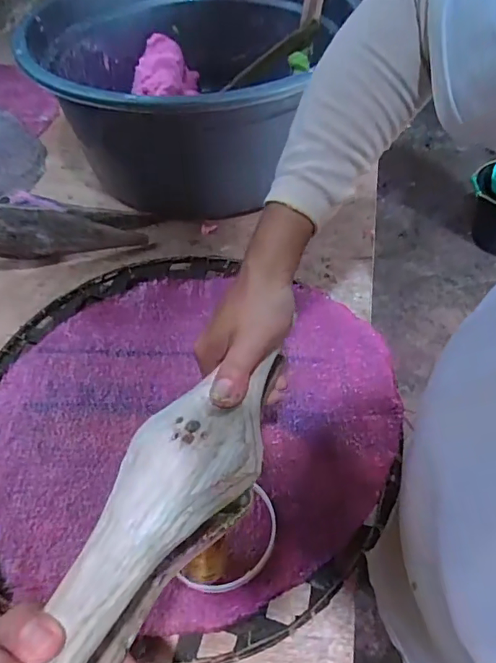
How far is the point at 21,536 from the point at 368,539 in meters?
0.268

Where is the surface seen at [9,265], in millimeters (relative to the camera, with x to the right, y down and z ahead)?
(-277, -76, 590)

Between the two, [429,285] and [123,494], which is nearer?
[123,494]

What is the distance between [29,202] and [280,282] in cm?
36.7

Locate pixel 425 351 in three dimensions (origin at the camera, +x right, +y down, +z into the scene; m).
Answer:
(0.579, 0.068, 1.552)

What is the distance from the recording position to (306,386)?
46.0cm

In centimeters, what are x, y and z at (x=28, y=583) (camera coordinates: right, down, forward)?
(-15.8, 18.3, 35.9)

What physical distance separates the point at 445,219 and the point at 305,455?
185.6 cm

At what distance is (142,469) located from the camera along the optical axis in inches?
9.71

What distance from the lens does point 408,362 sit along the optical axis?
5.014ft

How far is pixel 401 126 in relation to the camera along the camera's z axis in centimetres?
34.6

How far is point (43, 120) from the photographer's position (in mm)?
799

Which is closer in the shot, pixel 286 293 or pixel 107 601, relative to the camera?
pixel 107 601

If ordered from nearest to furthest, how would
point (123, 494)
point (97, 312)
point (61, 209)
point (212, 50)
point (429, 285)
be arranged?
point (123, 494)
point (97, 312)
point (61, 209)
point (212, 50)
point (429, 285)

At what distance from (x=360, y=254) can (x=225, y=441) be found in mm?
384

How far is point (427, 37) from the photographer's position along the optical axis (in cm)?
30.8

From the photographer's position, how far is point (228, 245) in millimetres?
597

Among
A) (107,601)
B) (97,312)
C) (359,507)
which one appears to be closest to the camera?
(107,601)

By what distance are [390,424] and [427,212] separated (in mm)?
1797

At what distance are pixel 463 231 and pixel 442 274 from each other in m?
0.291

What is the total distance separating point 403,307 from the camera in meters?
1.725

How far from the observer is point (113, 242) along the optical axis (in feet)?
1.913

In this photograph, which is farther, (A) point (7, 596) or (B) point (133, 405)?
(B) point (133, 405)
